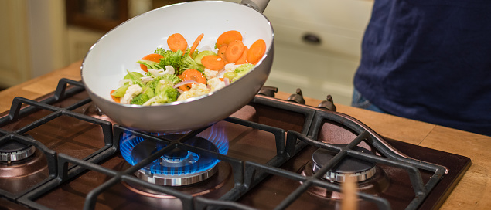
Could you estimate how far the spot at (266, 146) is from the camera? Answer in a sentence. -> The camera is separated from the spot at (266, 146) by 105.9 cm.
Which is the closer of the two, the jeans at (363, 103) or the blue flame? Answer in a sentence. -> From the camera's viewpoint, the closer of the jeans at (363, 103) and the blue flame is the blue flame.
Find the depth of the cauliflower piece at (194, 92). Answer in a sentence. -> Seen from the camera, the cauliflower piece at (194, 92) lies at a depth of 95.4 cm.
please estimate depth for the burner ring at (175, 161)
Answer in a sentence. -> The distance from the camera to the burner ring at (175, 161) is 98.8 cm.
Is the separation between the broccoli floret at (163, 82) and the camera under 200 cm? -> Yes
